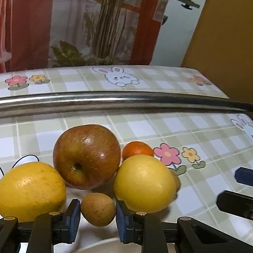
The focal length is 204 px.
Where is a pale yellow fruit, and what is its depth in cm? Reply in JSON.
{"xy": [144, 183], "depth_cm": 17.5}
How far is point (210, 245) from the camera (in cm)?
6.3
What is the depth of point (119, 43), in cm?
60.1
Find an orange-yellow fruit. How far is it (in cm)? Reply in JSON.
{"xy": [29, 188], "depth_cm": 14.9}
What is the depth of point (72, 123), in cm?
28.0
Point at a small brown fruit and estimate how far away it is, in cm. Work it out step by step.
Position in the image: (97, 208)
Edges: (98, 192), (98, 226)
Size in the image = 226 − 192 = 34 px
Actual size ≈ 2.5 cm
Distance = focal length × actual size ÷ size in the image = 204 × 2.5 ÷ 34 = 15.0 cm
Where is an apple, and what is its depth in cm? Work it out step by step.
Position in the image: (86, 155)
Edges: (80, 125), (94, 188)
Size in the image = √((94 − 80)² + (188 − 125)²) = 65 px
Actual size ≈ 6.0 cm
Distance = focal length × actual size ÷ size in the image = 204 × 6.0 ÷ 65 = 18.8 cm
